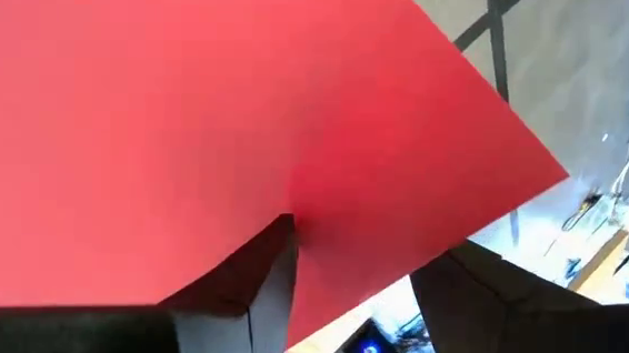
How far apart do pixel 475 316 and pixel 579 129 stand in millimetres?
432

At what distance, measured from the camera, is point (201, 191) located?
10.8 cm

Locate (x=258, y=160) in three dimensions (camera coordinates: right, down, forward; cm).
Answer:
(-1.5, -0.5, 10.1)

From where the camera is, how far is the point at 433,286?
85mm

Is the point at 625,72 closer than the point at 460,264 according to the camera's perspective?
No

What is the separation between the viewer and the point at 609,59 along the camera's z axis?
35.8 cm

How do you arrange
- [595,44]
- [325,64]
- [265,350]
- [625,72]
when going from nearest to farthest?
[265,350] < [325,64] < [595,44] < [625,72]

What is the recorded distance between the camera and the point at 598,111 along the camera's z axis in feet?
1.324

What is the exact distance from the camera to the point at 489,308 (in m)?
0.063

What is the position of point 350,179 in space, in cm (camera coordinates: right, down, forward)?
(0.9, 0.1, 9.3)

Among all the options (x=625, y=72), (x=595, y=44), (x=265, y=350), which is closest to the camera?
(x=265, y=350)

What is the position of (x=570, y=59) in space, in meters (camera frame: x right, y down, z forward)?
(0.229, -0.105, 0.312)

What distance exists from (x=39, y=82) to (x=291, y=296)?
3.79 inches

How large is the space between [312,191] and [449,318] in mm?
44

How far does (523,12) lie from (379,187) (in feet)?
0.770

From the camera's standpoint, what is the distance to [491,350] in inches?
2.48

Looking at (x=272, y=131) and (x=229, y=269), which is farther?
(x=272, y=131)

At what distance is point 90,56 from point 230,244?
0.222ft

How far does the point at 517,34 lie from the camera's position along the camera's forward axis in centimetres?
25.2

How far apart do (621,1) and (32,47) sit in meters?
0.438

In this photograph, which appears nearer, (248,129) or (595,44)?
(248,129)

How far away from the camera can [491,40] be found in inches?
9.40

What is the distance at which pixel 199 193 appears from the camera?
0.108 m
